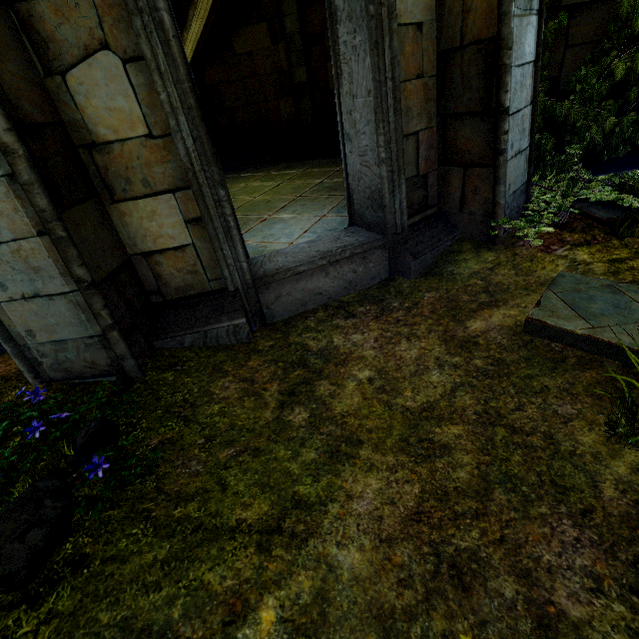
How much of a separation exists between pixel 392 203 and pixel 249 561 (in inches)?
131

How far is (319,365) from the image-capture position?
9.25 feet

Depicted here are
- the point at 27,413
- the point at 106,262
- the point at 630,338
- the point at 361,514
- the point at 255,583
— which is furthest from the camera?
the point at 106,262

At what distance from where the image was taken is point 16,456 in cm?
200

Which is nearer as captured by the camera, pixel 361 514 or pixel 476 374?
pixel 361 514

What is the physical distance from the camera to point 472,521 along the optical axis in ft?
5.34

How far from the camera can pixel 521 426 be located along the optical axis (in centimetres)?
202

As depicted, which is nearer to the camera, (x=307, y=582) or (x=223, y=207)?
(x=307, y=582)

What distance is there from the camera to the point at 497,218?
3.45 m

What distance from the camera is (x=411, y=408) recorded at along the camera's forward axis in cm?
228

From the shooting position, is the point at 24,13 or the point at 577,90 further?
the point at 577,90

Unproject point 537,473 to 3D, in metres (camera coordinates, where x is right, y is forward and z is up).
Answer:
(1.20, 1.76, -0.85)

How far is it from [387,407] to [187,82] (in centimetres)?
281

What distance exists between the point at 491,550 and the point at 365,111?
140 inches

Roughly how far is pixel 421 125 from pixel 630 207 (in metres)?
2.46

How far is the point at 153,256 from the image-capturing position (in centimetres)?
299

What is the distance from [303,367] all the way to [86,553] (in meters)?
1.76

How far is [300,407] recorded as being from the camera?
2.42m

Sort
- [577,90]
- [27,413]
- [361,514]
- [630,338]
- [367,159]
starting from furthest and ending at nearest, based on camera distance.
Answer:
[577,90]
[367,159]
[27,413]
[630,338]
[361,514]

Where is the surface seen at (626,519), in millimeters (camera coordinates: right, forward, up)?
(1469, 1528, -958)

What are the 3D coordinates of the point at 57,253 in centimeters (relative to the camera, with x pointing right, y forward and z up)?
(-180, 220, 46)

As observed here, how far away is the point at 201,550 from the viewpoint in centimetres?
159

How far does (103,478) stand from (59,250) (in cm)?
152
